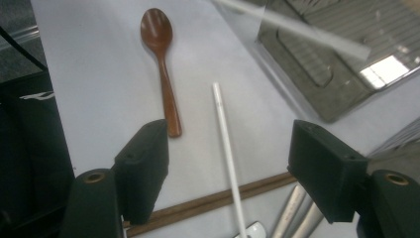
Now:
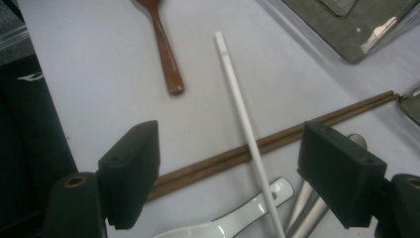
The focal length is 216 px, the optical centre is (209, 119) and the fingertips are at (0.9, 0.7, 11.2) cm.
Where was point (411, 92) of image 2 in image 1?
[373, 155]
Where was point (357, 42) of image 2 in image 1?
[332, 106]
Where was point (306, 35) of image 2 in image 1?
[292, 92]
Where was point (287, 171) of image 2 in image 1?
[263, 215]
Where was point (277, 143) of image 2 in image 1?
[257, 190]
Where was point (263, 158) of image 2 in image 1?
[243, 202]
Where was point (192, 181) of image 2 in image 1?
[181, 219]
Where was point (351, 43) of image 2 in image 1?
[327, 106]
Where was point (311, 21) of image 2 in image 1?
[297, 81]
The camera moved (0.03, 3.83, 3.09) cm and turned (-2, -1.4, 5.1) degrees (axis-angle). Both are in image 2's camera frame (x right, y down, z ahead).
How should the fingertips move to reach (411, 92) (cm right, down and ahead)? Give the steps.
Same point in image 1: (373, 155)
Lens distortion: small
Without the rotation = (373, 155) rotated by (2, 1.4, -5.1) degrees = (383, 133)
Disparity in y = 133 - 92 = 41 px
Pixels from centre = 133 - 119 = 14 px
Depth = (focal length * move down - pixels from centre * move ahead) / disparity = (216 * 3.83 - 14 * 3.09) / 41 = (827.28 - 43.26) / 41 = 784.02 / 41 = 19.1 cm
Right of the camera ~ 18.0 cm
Down from the camera ~ -2.3 cm
From the fingertips = (right, down, depth) - fingertips = (18.0, -2.3, 19.1) - (0.9, 0.7, 11.2) = (17.1, -3.0, 7.9) cm
Between the fingers? no
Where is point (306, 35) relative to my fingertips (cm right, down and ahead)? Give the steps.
Same point in image 1: (292, 92)
Lens distortion: small
Without the rotation = (292, 92) rotated by (2, 1.4, -5.1) degrees = (295, 76)
Disparity in y = 76 - 35 = 41 px
Pixels from centre = 76 - 119 = -43 px
Depth = (focal length * move down - pixels from centre * move ahead) / disparity = (216 * 3.83 - (-43) * 3.09) / 41 = (827.28 - (-132.87)) / 41 = 960.15 / 41 = 23.4 cm
Right of the camera = (x - centre x) * depth / focal length = (306 - 209) * 23.4 / 216 = 10.5 cm
Down from the camera = (y - centre y) * depth / focal length = (35 - 119) * 23.4 / 216 = -9.1 cm
From the fingertips = (right, down, depth) - fingertips = (10.5, -9.1, 23.4) - (0.9, 0.7, 11.2) = (9.6, -9.8, 12.2) cm
Between the fingers? no
